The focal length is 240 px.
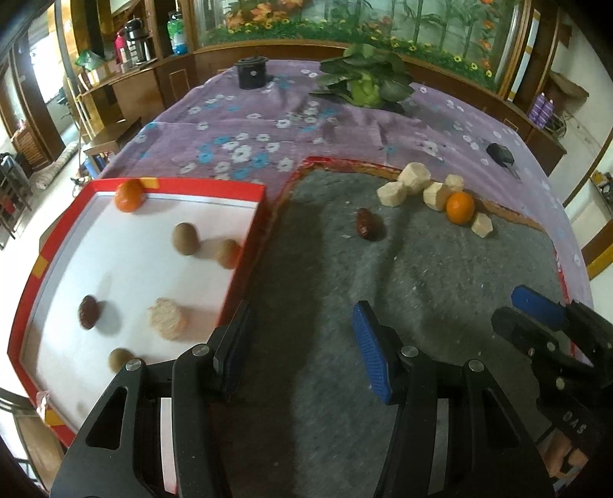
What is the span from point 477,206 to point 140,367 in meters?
0.313

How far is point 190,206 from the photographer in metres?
0.210

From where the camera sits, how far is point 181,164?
25.4 centimetres

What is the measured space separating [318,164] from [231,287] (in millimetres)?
164

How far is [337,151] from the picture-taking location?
257mm

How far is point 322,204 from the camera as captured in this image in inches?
8.34

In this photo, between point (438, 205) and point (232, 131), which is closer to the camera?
point (438, 205)

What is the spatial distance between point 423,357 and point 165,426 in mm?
160

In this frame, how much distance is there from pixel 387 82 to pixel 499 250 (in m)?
0.283

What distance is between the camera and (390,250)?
0.619 feet

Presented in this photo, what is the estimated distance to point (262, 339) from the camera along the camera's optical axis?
0.486 ft

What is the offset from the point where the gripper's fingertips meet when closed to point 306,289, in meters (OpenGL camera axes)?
(0.002, 0.007, -0.040)

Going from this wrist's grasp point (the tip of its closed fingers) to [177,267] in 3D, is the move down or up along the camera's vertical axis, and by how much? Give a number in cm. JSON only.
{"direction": "up", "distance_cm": 2.1}

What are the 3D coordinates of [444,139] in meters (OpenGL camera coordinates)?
(0.217, 0.170, -0.287)

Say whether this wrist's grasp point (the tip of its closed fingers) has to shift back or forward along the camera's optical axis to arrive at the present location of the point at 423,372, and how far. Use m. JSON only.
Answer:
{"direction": "back", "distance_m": 0.066}

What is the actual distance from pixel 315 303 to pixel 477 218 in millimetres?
193

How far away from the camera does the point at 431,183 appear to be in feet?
0.670

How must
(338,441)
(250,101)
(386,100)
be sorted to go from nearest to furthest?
(338,441) < (386,100) < (250,101)

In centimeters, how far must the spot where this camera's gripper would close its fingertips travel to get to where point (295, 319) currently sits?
3.0

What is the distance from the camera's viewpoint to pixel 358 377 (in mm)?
136

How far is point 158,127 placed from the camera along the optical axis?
299mm

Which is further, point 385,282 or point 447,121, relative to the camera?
point 447,121

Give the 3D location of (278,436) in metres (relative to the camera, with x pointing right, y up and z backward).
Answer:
(-0.016, -0.116, -0.113)

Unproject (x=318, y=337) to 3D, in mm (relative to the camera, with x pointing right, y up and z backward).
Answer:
(10, -59, -151)

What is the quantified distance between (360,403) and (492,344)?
132mm

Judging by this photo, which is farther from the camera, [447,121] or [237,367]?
[447,121]

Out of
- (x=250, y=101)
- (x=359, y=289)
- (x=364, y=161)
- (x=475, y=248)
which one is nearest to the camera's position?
(x=359, y=289)
